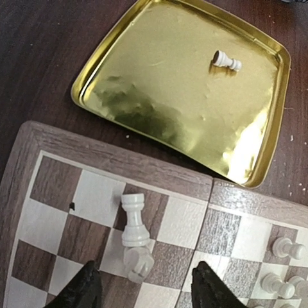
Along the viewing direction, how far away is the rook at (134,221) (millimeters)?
124 mm
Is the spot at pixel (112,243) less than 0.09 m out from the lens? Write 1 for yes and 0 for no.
0
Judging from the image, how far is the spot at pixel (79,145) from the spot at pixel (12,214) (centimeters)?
6.9 cm
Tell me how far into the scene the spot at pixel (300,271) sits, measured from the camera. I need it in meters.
0.138 m
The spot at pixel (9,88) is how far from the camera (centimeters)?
17.2 cm
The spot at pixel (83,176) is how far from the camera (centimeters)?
13.4 cm
